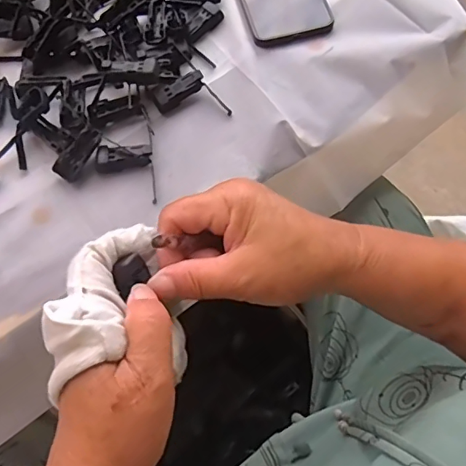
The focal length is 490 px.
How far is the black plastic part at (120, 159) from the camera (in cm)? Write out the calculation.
Edges: (94, 160), (151, 160)
True size: about 4.8 cm
Size in pixels = 151 - 94 = 57 px
Depth = focal length * true size / size in pixels = 490 * 4.8 / 57 = 41.3 cm
